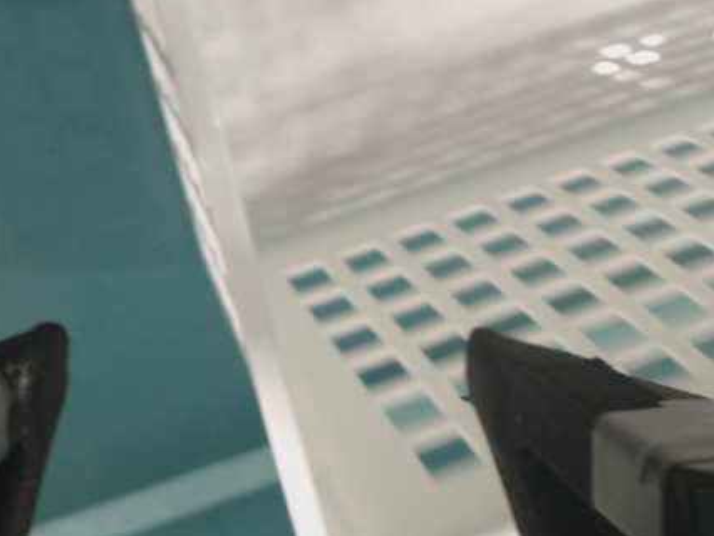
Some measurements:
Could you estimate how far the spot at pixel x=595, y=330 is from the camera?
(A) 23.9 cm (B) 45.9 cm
(A) 23.9 cm
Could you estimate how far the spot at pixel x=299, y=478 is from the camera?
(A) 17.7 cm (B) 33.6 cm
(A) 17.7 cm
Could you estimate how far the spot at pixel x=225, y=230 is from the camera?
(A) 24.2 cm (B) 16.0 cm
(B) 16.0 cm
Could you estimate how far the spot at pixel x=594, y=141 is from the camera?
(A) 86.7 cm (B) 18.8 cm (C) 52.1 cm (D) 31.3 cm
(D) 31.3 cm
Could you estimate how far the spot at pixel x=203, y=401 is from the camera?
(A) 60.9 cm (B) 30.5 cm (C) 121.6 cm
(B) 30.5 cm
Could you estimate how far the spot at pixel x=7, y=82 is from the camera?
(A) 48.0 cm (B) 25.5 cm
(B) 25.5 cm
